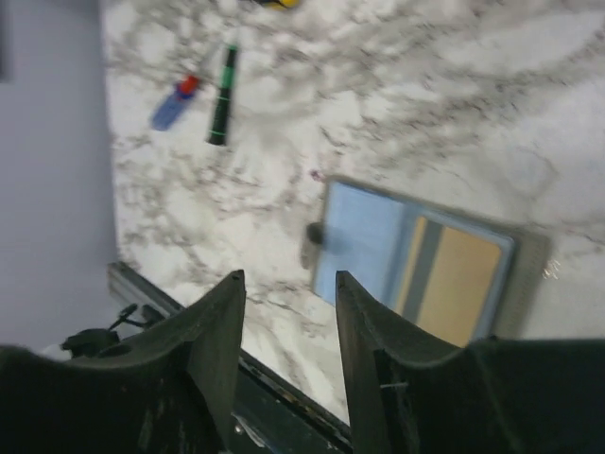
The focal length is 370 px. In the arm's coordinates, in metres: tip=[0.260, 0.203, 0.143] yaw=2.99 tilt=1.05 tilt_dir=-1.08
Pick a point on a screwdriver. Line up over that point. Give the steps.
Screwdriver: pixel (177, 101)
Going straight down, the gripper lands at: (433, 246)
Offset right in the picture ~ -0.314 m
Offset up in the picture ~ 0.144 m
Picture right, in the arm's axes = (cos(yaw), sin(yaw)) = (cos(2.99), sin(2.99)) = (-0.989, 0.151)
Picture up, in the arm's axes = (-sin(yaw), cos(yaw)) = (-0.151, -0.989)
Move = offset right * picture right + offset up * picture up = -0.314 * (-0.989, 0.151) + 0.144 * (-0.151, -0.989) = (0.289, -0.190) m
Target = tip + move = (0.260, 0.203) + (0.289, -0.190) = (0.549, 0.013) m
Length of the move = sqrt(0.289**2 + (-0.190)**2) = 0.346 m
Lined up before the move (within 0.02 m)? 0.346 >= 0.02, so no
